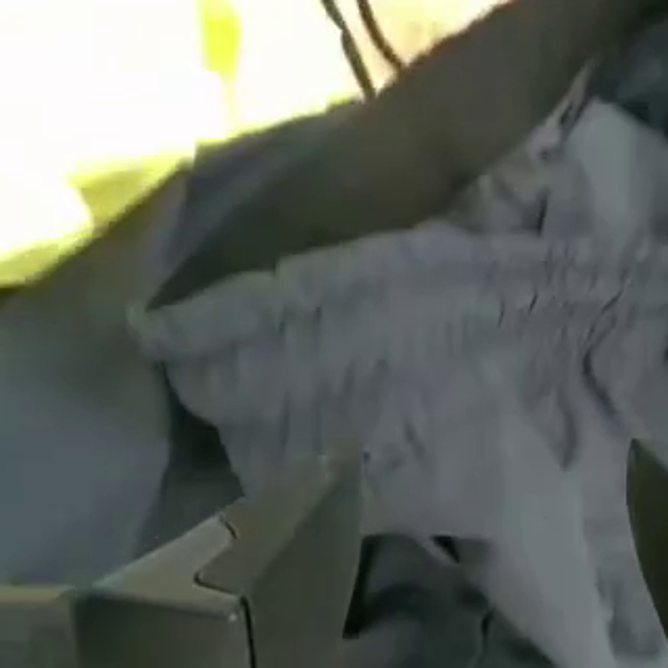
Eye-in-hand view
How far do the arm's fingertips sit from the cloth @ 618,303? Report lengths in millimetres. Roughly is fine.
Approximately 154 mm.
